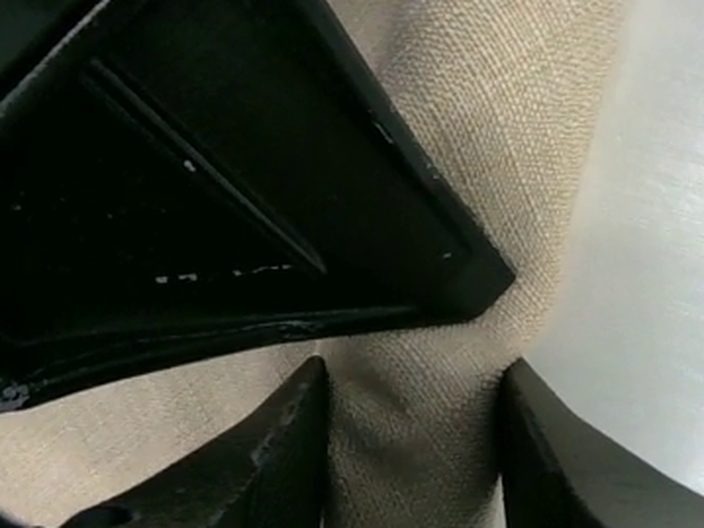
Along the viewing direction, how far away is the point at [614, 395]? The point at [614, 395] sits about 14 centimeters away.
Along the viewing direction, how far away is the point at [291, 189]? The point at [291, 189] sits about 10 centimeters away.
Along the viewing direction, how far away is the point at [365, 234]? The point at [365, 234] sits about 11 centimeters away.
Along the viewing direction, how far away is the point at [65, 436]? The point at [65, 436] sits about 19 centimeters away.
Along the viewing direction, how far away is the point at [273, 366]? The point at [273, 366] sits about 17 centimeters away.
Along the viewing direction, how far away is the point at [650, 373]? The point at [650, 373] sits about 14 centimeters away.
